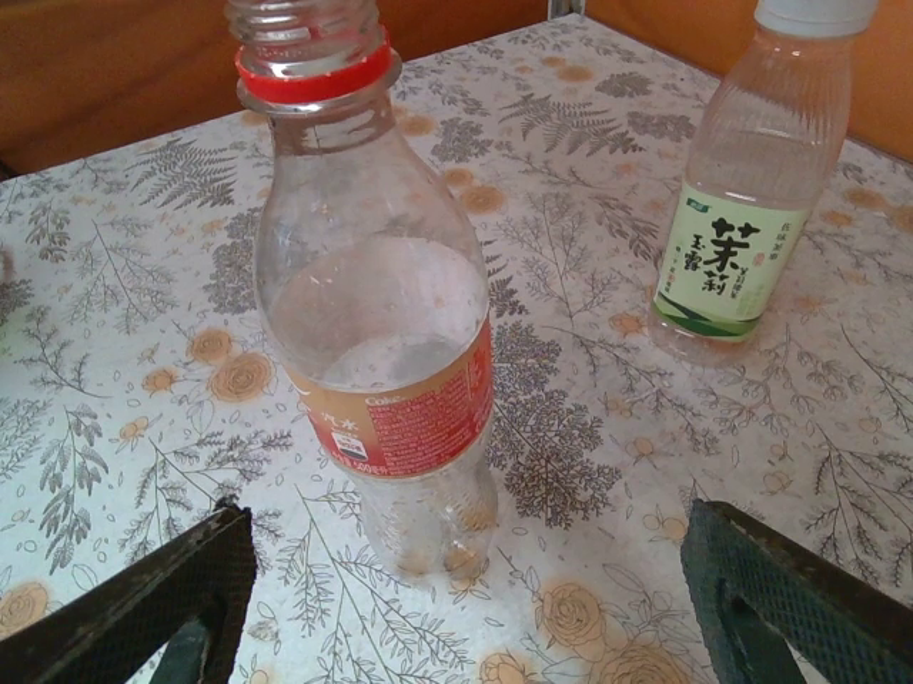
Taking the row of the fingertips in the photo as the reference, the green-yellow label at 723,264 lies above it.
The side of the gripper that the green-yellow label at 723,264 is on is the right.
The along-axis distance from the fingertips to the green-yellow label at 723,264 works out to 8 in.
